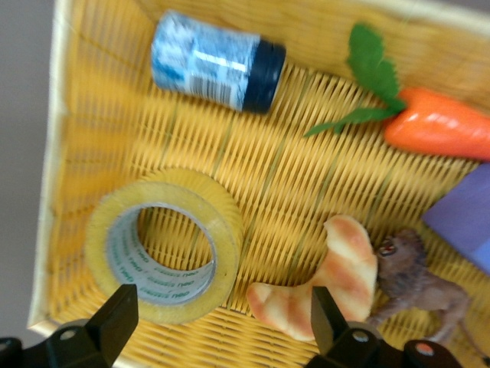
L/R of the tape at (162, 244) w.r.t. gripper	left
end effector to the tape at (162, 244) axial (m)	0.11
